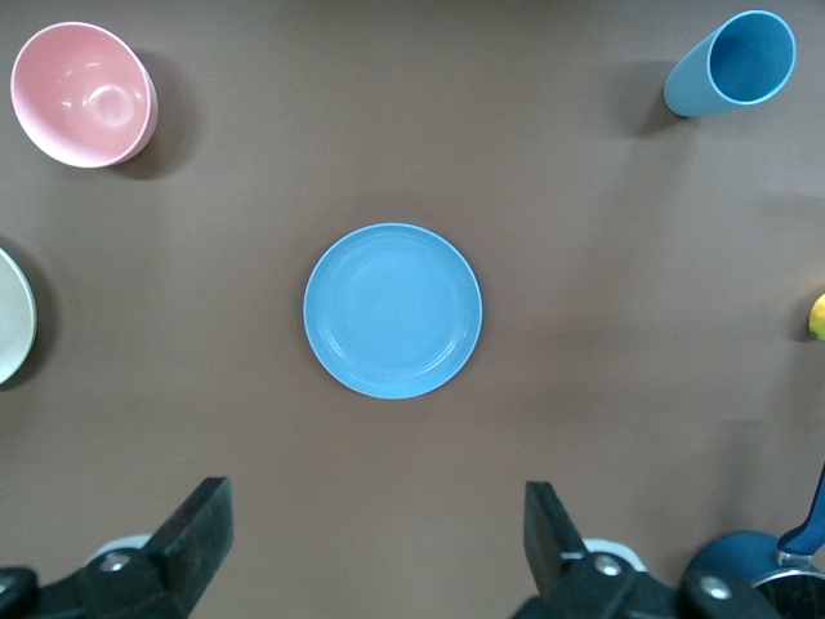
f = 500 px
**Question:** up or down in the cam view to aim at the blue plate at (393,295)
**Answer:** It has to go up to point at the blue plate at (393,295).

**Question:** How far is the blue plate at (393,295) from me, looking through this camera? Give it in cm.
**Answer:** 57.3 centimetres from the camera.

